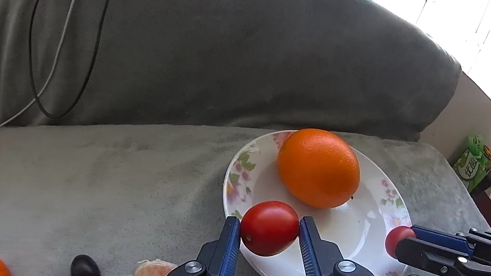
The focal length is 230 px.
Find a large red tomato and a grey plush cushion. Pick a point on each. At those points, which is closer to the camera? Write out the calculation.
Large red tomato: at (271, 225), depth: about 11.1 cm
Grey plush cushion: at (212, 36), depth: about 20.3 cm
Depths: 11.1 < 20.3
Closer to the camera: large red tomato
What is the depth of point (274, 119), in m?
0.30
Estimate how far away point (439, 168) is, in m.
0.35
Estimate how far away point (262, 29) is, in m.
0.21
